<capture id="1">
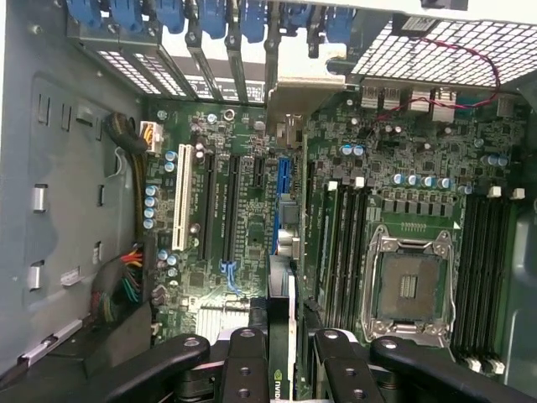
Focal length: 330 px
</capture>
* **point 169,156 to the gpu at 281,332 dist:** 19 centimetres
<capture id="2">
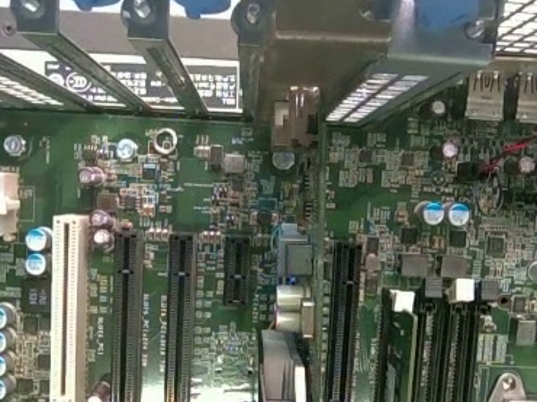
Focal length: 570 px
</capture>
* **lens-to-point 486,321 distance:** 22 centimetres
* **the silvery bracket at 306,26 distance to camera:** 11 centimetres
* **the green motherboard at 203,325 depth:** 22 centimetres
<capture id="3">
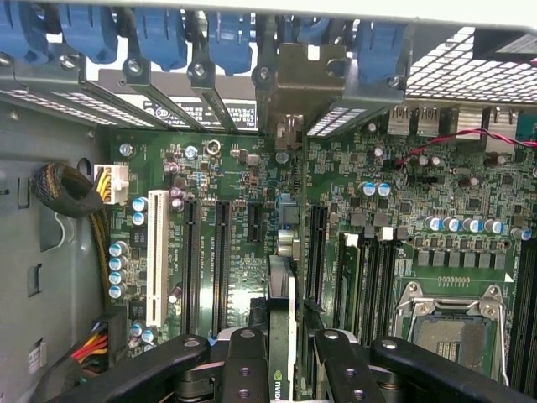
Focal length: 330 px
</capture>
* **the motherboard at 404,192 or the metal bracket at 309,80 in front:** the metal bracket
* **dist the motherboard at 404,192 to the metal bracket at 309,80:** 14 centimetres
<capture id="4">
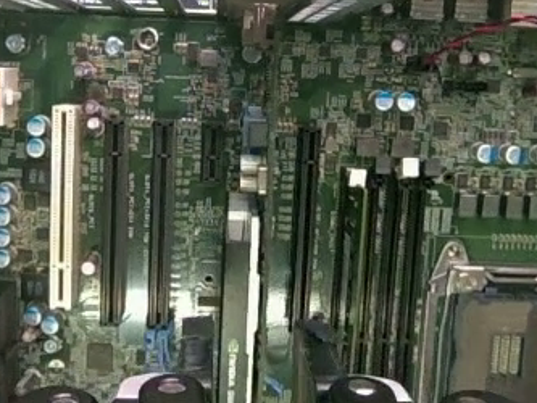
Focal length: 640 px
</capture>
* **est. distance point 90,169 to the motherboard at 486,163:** 17 centimetres
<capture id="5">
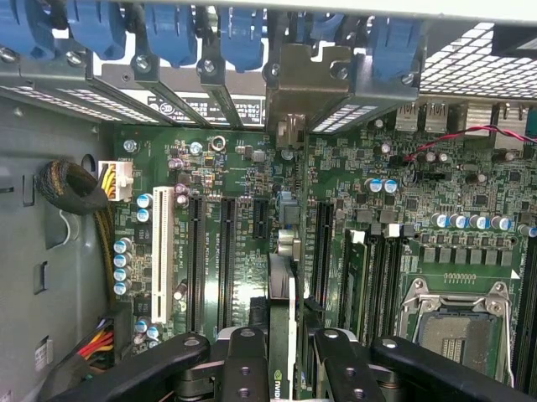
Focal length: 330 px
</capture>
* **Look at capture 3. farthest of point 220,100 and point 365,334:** point 365,334
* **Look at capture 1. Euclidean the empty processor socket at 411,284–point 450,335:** 6 centimetres
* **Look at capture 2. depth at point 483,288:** 22 centimetres
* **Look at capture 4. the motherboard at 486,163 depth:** 28 centimetres
